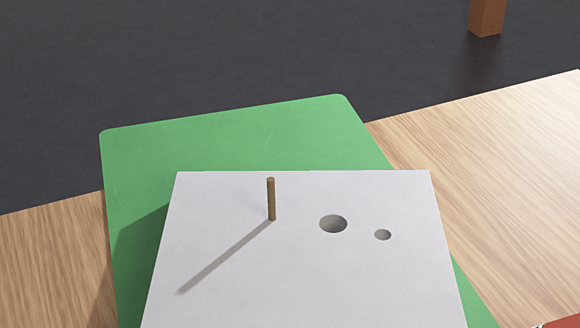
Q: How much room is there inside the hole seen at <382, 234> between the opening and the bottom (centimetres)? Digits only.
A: 0.5
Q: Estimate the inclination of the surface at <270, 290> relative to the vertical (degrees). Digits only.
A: 90
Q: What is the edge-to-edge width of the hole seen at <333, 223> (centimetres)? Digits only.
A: 2.2
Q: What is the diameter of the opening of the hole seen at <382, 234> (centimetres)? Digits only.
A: 1.3
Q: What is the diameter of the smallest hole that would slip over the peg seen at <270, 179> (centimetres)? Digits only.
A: 0.6
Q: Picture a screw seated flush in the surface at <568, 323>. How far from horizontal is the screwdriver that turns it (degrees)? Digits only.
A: 40
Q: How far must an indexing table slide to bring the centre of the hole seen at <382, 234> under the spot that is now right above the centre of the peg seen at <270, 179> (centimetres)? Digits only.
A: 8.5
